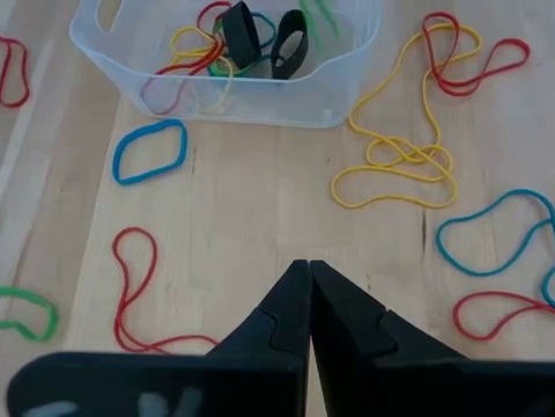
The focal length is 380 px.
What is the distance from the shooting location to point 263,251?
0.252 meters

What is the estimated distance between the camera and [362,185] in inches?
10.39

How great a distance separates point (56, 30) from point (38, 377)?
1.365 ft

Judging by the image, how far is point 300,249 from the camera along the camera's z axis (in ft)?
0.823

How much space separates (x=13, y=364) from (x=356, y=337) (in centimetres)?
27.0

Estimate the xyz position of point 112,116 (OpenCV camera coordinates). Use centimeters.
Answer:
(-13.8, -7.7, 30.7)

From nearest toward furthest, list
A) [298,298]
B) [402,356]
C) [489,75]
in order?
[402,356] < [298,298] < [489,75]

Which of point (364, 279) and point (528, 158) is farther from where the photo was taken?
point (528, 158)

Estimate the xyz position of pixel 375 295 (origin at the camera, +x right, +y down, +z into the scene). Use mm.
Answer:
(61, 55, 235)

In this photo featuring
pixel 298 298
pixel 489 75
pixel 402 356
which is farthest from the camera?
pixel 489 75

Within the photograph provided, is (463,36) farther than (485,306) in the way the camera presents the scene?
Yes

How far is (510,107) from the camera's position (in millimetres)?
277

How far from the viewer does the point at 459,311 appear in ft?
0.747

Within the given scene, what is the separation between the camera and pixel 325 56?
0.308 metres

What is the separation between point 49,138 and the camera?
30.5 cm

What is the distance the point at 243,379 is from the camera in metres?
0.035

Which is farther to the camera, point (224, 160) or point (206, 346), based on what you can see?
point (224, 160)

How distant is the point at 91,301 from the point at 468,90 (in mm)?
312

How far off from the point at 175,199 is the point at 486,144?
0.738 ft

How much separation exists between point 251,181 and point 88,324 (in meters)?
0.148

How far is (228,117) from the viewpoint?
0.291 m

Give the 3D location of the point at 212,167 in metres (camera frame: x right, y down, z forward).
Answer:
(-0.049, -0.031, 0.280)

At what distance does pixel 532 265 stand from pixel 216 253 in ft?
0.654
